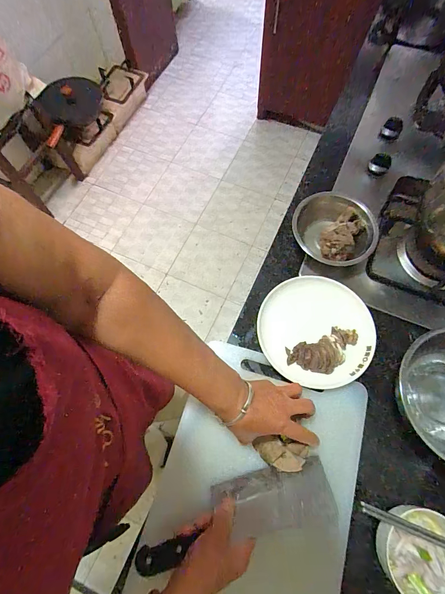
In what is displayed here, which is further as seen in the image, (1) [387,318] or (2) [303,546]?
(1) [387,318]

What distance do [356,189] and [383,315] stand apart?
284mm

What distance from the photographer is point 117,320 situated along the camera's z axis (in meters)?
0.307

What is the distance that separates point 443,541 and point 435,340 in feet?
0.889

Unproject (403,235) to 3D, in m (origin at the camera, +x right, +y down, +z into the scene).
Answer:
(0.348, -0.117, 0.601)

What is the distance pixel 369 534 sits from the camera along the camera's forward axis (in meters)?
0.438

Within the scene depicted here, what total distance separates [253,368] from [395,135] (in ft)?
1.981

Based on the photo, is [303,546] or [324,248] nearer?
[303,546]

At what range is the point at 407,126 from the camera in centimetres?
68.5

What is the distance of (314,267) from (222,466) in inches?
14.57

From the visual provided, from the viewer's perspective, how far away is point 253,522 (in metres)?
0.420

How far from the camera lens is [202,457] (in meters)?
0.471

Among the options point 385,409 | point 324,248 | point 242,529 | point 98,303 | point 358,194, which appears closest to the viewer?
point 98,303

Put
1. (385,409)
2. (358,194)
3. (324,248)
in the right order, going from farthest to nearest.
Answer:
1. (358,194)
2. (324,248)
3. (385,409)

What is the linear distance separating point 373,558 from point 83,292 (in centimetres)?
52.0

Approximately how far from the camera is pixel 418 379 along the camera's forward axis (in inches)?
20.07

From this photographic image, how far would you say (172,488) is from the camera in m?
0.453

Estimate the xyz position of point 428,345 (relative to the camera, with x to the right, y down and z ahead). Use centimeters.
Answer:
(33.4, 8.0, 50.3)

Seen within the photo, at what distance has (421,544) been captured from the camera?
387 millimetres

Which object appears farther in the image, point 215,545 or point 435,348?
point 435,348

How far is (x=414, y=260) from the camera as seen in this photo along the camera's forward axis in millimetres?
566

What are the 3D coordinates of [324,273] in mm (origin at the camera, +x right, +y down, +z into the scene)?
(188, -43, 576)

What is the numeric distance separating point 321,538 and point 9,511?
15.65 inches
